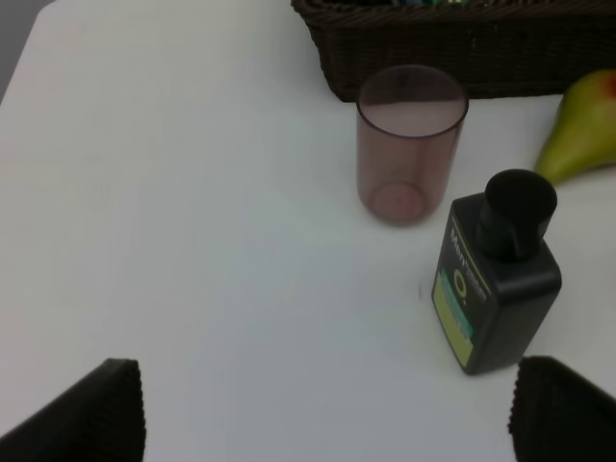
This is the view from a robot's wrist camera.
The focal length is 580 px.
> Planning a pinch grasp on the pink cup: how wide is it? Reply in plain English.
Maybe 0.061 m.
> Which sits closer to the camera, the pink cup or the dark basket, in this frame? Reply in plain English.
The pink cup is in front.
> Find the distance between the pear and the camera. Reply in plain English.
That's 0.399 m.
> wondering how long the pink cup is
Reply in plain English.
Roughly 0.104 m.
